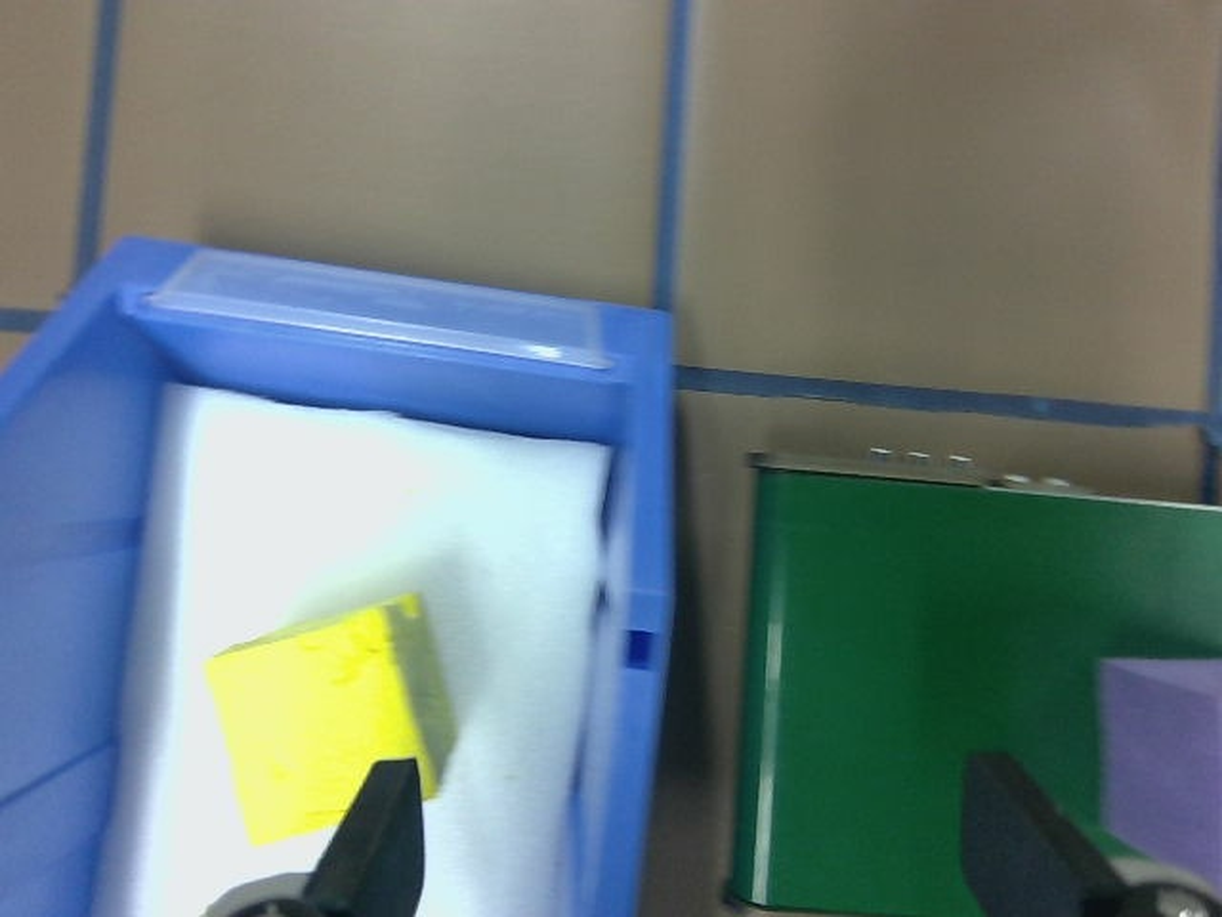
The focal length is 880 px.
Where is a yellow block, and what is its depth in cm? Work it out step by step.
Pixel: (319, 698)
Edge pixels: (230, 748), (444, 689)
Apparent size = sqrt((444 - 230)**2 + (748 - 689)**2) = 222 px
Physical size ~ 7.1 cm
Depth = focal length * physical size / apparent size = 880 * 7.1 / 222 = 28.1 cm
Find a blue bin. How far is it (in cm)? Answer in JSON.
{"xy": [583, 373], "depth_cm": 30.1}
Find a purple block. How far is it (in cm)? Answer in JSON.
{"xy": [1159, 702], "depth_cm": 28.0}
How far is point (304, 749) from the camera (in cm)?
27.5
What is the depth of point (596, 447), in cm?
33.8
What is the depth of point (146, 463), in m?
0.316
